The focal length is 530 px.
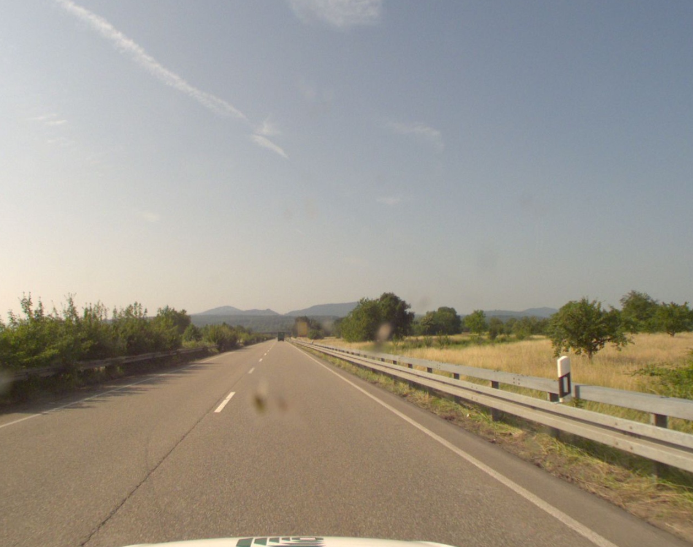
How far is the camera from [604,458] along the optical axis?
21.6 ft

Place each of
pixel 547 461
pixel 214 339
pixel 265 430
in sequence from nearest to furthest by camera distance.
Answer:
pixel 547 461 → pixel 265 430 → pixel 214 339

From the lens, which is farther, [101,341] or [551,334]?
[551,334]

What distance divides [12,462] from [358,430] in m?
5.05

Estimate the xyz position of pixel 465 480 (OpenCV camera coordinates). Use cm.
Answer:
(121, 215, 562)

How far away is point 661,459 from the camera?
16.2 ft

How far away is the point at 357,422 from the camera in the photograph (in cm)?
927

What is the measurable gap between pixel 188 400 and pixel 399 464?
7.45 metres

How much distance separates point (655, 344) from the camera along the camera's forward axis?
52395mm

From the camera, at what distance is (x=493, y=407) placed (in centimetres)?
943

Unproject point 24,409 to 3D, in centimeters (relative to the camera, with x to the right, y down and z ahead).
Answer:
(-717, 292, 1073)

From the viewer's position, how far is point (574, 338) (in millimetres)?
35027

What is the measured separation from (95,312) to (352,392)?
1131cm

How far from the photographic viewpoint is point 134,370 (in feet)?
74.9

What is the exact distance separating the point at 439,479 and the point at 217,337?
2122 inches

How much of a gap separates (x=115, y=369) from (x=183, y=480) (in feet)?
55.9

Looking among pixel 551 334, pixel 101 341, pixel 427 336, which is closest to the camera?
pixel 101 341

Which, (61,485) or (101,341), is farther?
(101,341)

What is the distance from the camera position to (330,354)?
39.2 m

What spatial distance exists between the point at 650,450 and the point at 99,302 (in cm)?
2002

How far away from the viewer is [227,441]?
733 cm

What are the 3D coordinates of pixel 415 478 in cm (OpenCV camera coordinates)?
(71, 219, 572)

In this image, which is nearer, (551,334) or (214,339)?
(551,334)
